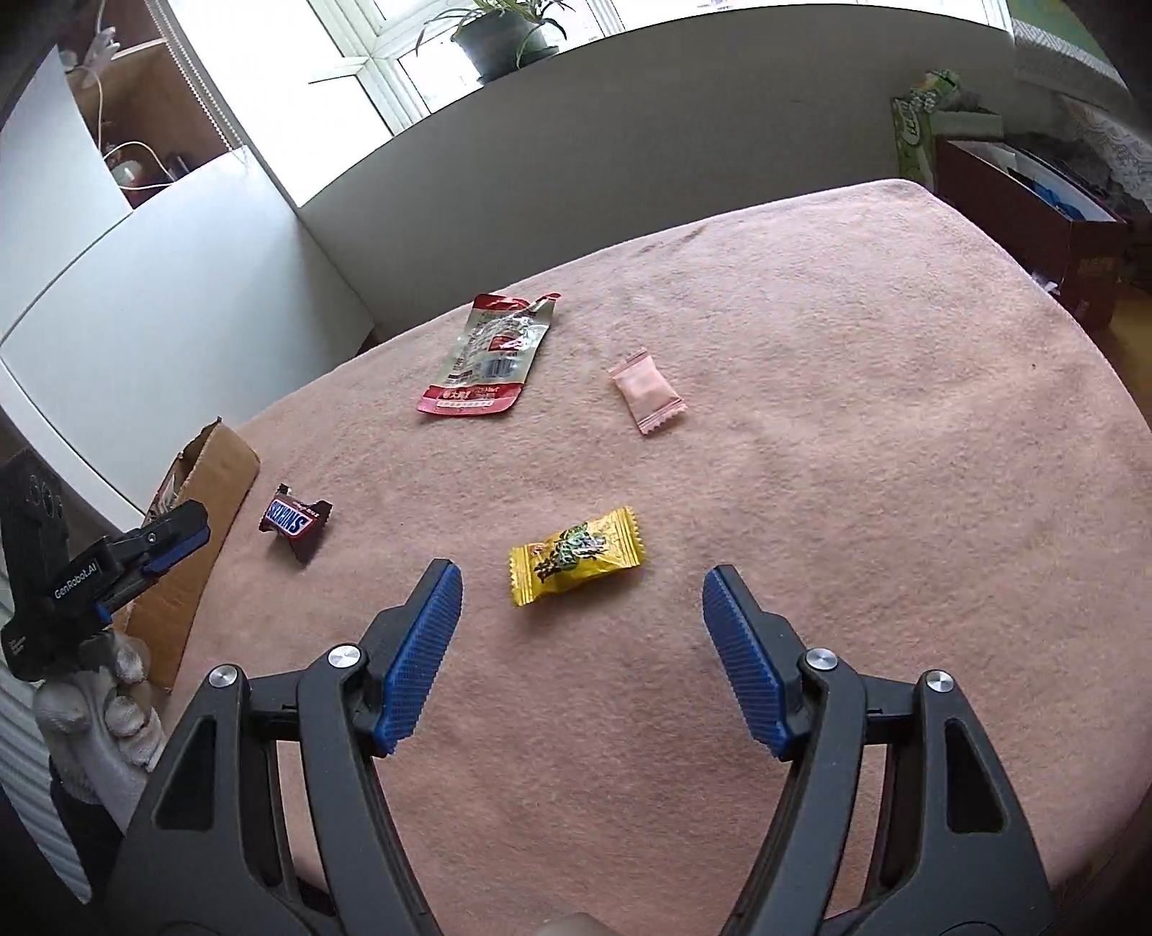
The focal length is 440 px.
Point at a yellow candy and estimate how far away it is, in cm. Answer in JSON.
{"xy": [597, 547], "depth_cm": 15.1}
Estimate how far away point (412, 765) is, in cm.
12.8
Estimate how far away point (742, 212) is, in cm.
27.8
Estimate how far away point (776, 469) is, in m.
0.149
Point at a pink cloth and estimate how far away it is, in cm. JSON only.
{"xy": [906, 446], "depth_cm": 12.8}
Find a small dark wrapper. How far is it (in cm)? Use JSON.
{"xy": [297, 521], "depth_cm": 23.6}
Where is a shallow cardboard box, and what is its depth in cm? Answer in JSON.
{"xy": [214, 472], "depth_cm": 30.4}
